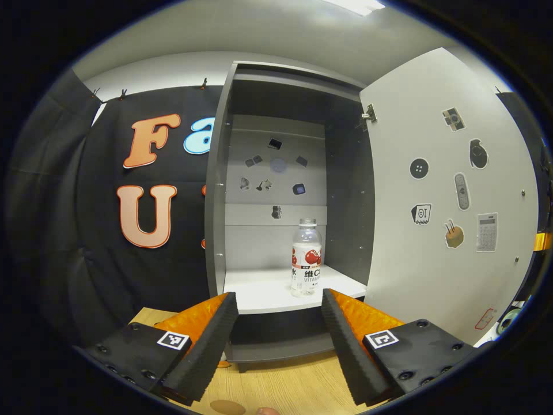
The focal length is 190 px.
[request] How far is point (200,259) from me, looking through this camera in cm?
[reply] 66.7
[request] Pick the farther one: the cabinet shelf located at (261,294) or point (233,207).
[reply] point (233,207)
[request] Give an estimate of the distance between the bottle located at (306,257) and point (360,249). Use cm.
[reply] 17.7
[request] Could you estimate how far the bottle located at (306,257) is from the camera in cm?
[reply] 35.1
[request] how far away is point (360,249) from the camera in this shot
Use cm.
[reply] 43.0
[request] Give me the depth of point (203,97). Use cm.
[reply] 75.2
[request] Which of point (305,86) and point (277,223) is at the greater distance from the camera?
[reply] point (277,223)
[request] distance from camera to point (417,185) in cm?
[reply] 25.9
